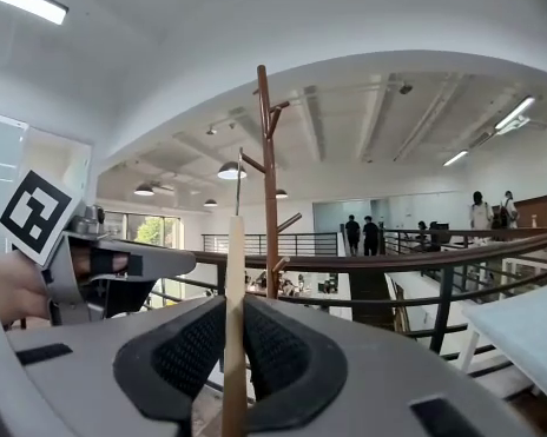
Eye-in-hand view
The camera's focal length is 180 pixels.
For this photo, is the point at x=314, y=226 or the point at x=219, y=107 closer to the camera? the point at x=219, y=107
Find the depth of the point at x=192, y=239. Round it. 23 ft
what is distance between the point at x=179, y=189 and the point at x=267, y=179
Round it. 21 ft
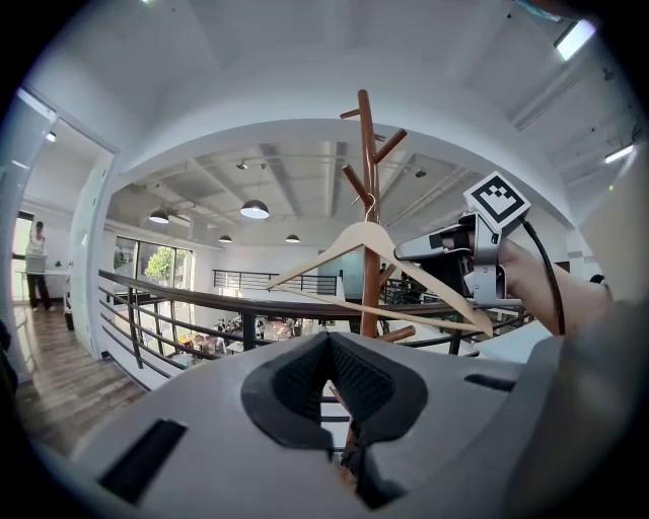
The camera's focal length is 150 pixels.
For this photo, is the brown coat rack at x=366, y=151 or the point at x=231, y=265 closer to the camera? the brown coat rack at x=366, y=151
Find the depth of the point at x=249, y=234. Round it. 19 ft
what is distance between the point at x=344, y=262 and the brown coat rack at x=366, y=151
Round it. 20 ft
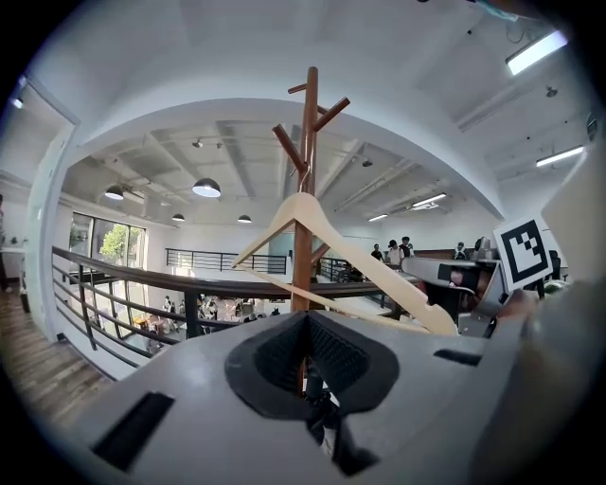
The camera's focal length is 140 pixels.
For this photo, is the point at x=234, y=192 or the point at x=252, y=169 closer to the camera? the point at x=252, y=169
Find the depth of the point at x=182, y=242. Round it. 16 ft
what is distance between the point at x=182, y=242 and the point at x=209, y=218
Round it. 6 ft
